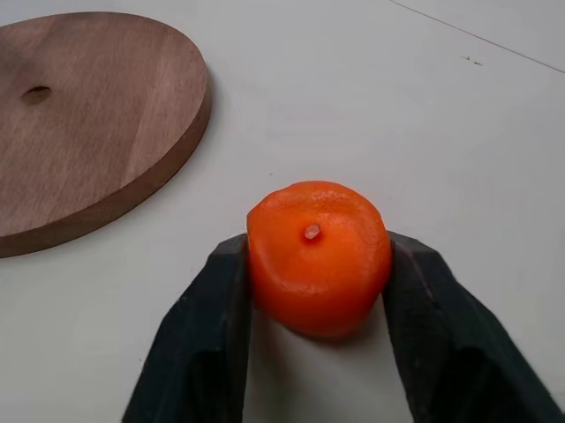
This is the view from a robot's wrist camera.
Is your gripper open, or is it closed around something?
It is closed around the orange object, with a finger on each side.
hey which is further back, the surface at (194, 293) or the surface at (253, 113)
the surface at (253, 113)
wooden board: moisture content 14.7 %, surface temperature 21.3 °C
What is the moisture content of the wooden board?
14.7 %
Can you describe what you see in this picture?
An orange, rounded, fruit-like object sits between two black gripper fingers above a white surface, with part of a round brown wooden board at the upper left.
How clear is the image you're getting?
It is reasonably clear and evenly lit, though slightly soft.
